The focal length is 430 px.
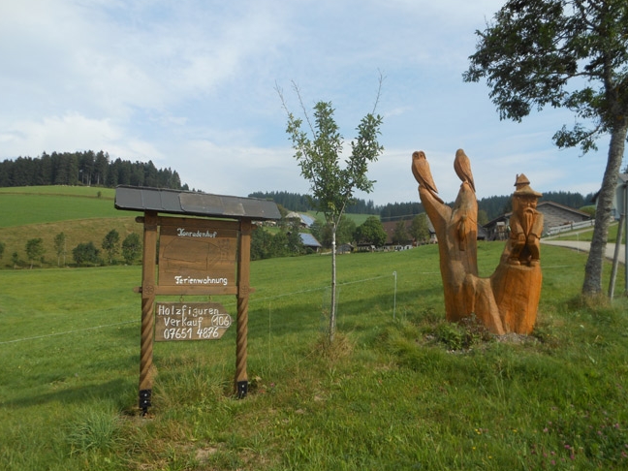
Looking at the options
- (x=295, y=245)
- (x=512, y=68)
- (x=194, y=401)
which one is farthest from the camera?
(x=295, y=245)

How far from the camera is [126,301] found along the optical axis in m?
23.9

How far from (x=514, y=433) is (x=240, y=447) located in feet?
7.92

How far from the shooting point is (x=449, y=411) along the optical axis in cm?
428

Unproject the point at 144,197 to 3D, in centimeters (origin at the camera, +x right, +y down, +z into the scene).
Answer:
(-198, -45, 506)

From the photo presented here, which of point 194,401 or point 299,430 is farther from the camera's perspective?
point 194,401

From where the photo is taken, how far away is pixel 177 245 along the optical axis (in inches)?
209

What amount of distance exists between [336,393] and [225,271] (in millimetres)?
2031

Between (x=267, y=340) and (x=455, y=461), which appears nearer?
(x=455, y=461)

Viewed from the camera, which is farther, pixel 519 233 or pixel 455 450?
pixel 519 233

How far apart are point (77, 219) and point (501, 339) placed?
65.4 metres

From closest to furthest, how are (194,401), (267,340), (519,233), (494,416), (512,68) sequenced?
(494,416), (194,401), (519,233), (267,340), (512,68)

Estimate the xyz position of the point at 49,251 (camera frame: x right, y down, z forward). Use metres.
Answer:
(-30.54, 1.84, 50.18)

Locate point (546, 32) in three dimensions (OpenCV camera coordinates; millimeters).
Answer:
(4916, -4300, 9101)

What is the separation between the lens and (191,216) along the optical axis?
5.73m

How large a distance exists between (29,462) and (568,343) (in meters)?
6.60

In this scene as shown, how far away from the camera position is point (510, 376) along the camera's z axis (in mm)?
4978

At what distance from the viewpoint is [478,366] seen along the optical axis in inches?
208

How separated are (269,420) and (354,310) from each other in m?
7.19

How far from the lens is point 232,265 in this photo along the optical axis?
559 centimetres

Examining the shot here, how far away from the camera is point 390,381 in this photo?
5.22m

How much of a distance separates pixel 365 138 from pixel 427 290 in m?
8.22

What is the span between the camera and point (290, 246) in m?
67.7
